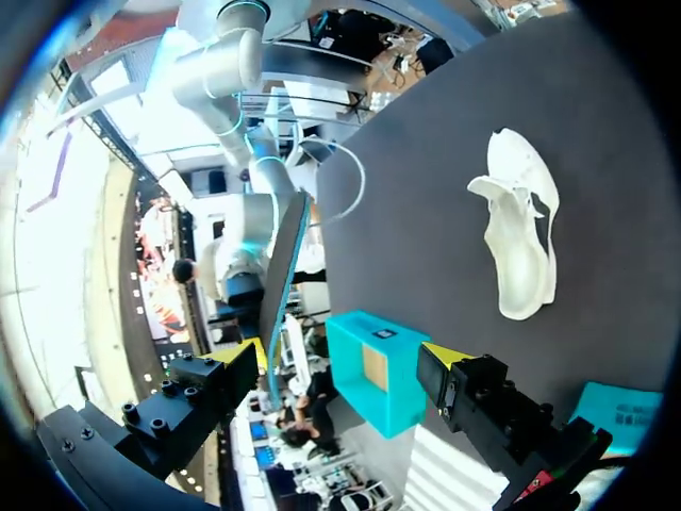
Prompt: closer one? point (151,308) / point (463,361)
Response: Point (463,361).

Prompt: Next: depth of point (301,350) minus depth of point (442,438). [mm] A rough figure will do.
Response: Roughly 1713mm.

Prompt: Range to point (200,178)? [mm] A rough figure will do.
Response: Roughly 4845mm.

Prompt: Which one is more distant from the lens: point (414,293) or point (344,258)?
Response: Point (344,258).

Prompt: distance from point (301,350) to point (414,293)? [mm] A rough figure will do.
Response: Roughly 1901mm.

